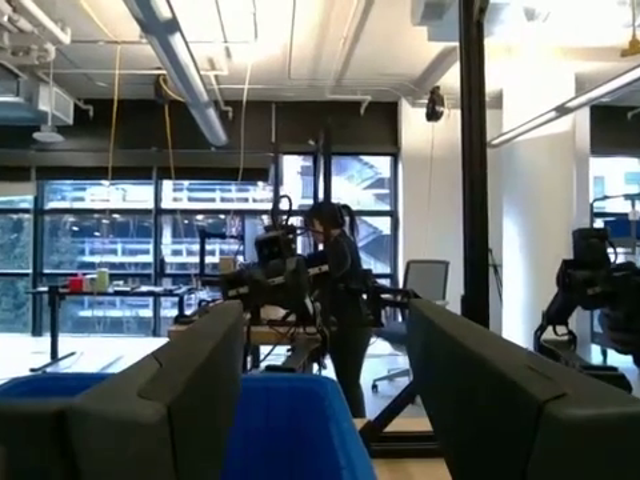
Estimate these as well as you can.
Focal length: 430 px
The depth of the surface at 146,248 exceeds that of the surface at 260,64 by 0.69 m.
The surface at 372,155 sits 5.13 m from the camera.
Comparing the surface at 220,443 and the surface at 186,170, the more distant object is the surface at 186,170.
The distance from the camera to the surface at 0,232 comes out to 4.70 m.
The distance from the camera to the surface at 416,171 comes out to 4.85 m.
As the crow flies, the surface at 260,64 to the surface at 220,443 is 4.47 m.
